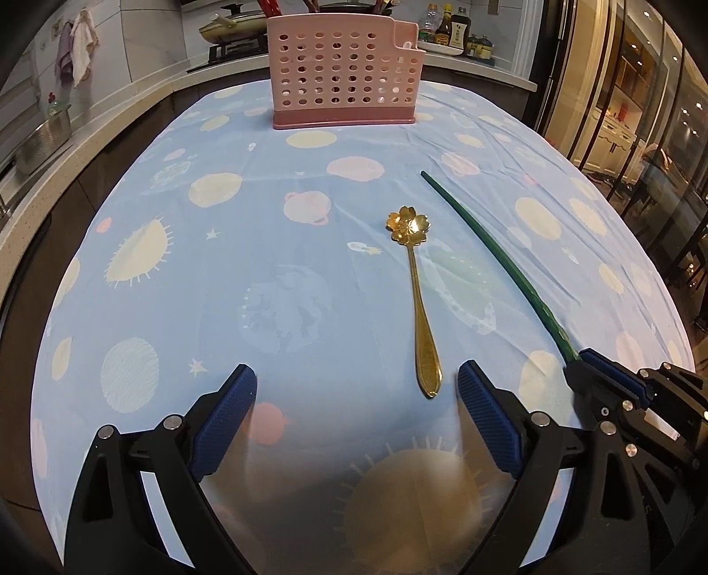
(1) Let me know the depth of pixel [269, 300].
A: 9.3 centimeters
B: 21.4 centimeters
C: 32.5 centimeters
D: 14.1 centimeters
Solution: D
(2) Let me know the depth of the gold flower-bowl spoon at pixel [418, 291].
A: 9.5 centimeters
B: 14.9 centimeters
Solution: B
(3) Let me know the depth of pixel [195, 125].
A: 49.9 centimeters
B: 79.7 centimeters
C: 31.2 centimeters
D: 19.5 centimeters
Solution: C
